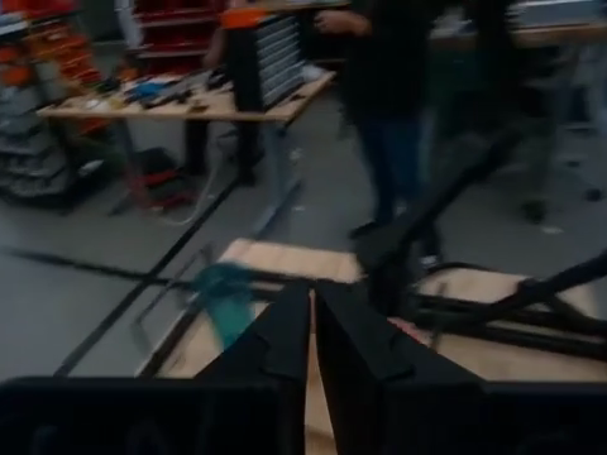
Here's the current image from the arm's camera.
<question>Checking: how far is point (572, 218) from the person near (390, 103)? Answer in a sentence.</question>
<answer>That's roughly 5.0 ft.</answer>
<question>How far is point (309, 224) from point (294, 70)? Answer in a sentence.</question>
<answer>I'd say 3.2 ft.</answer>
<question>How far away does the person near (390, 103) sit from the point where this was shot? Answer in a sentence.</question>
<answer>It's 5.7 ft away.</answer>
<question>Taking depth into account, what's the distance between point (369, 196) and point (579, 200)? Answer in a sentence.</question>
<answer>My estimate is 4.3 ft.</answer>
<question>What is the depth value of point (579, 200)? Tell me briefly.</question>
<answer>Roughly 8.7 ft.</answer>
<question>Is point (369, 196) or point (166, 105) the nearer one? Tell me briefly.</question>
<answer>Looks like point (166, 105).</answer>
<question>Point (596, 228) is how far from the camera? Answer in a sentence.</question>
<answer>It's about 8.0 ft away.</answer>
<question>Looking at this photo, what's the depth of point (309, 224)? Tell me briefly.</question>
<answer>About 8.9 ft from the camera.</answer>
